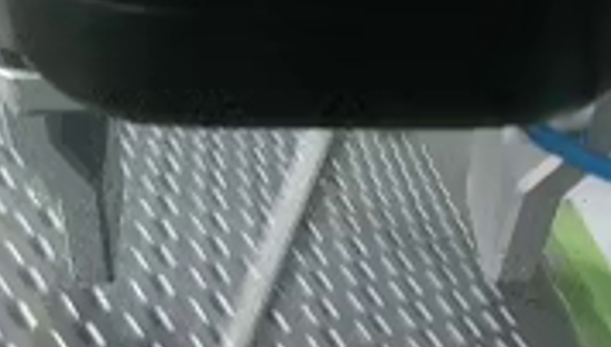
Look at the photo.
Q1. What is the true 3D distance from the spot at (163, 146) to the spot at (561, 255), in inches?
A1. 7.9 in

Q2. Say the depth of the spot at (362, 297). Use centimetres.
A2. 38.3 cm

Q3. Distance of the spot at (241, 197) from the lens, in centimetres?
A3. 42.4 cm

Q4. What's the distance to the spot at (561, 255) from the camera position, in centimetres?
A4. 50.8 cm

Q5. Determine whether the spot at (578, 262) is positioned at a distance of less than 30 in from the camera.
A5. yes

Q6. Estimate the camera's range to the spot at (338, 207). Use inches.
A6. 17.8 in

